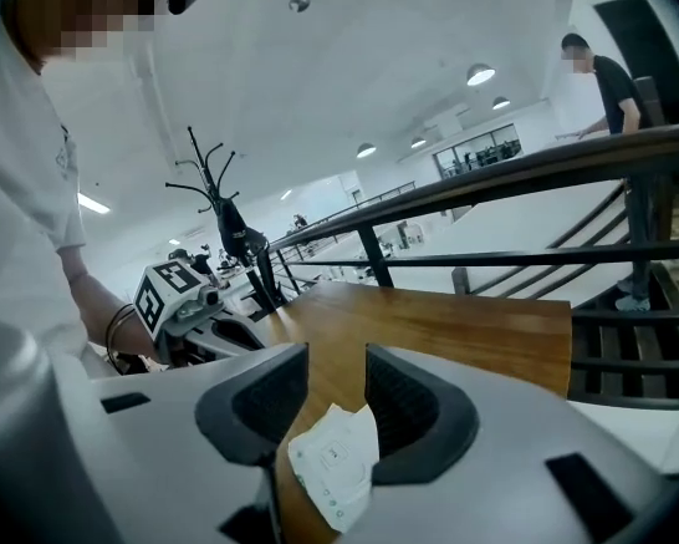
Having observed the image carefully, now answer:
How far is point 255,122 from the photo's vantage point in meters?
2.94

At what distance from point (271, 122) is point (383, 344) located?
15.009ft

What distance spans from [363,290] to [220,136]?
4310 mm

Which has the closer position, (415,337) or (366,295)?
(415,337)

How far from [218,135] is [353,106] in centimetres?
311.2

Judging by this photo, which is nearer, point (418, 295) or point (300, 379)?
point (300, 379)

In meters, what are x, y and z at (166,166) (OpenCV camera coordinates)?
(-3.511, -2.054, 2.575)

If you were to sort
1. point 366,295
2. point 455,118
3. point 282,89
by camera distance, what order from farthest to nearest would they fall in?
1. point 455,118
2. point 282,89
3. point 366,295

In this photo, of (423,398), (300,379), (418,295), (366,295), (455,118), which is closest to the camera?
(423,398)

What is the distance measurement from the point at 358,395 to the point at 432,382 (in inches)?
12.80

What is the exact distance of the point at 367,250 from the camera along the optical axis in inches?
31.51

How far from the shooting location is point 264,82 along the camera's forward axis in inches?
81.25

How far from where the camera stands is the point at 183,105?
1.69 meters

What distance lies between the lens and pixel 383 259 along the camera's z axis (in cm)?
77.4

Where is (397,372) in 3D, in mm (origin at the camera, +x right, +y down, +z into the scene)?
(27, 47, 81)

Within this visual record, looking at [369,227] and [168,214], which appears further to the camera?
[168,214]

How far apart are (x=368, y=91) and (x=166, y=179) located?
477.7cm

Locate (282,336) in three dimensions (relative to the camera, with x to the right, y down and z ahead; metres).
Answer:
(-0.206, 0.241, 0.664)

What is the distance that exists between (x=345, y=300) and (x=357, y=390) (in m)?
0.41

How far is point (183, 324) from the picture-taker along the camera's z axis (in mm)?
184

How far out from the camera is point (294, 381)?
3.77 inches

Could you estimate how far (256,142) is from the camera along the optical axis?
3.47 meters

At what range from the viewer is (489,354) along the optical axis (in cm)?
27.6
